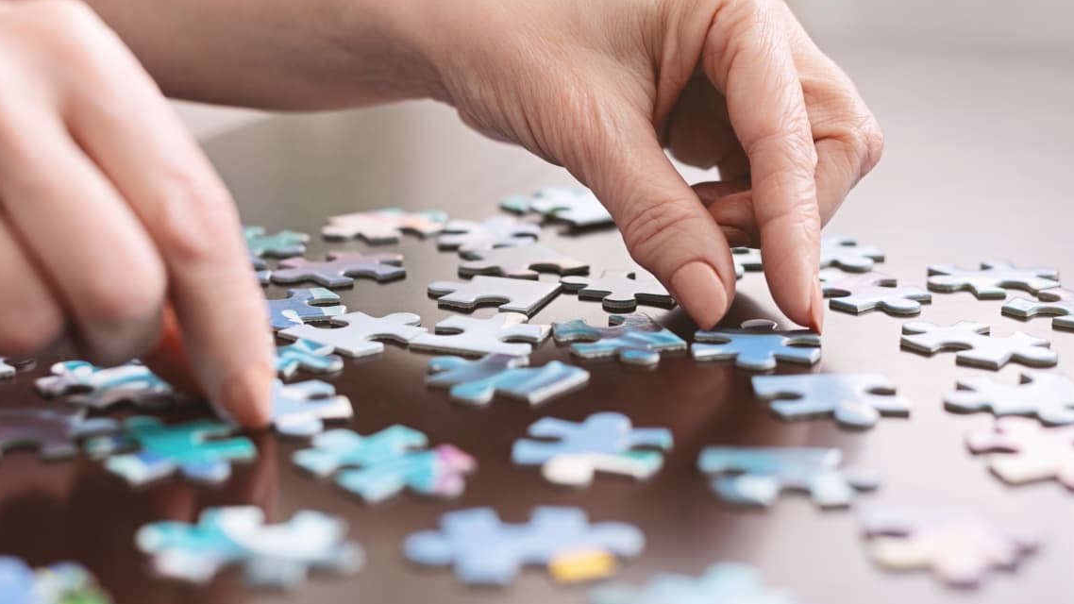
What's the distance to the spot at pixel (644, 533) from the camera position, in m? around 0.312 m
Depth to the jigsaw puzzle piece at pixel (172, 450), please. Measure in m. around 0.336 m
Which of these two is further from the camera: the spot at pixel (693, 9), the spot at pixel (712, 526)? the spot at pixel (693, 9)
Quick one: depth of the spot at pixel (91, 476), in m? around 0.330 m
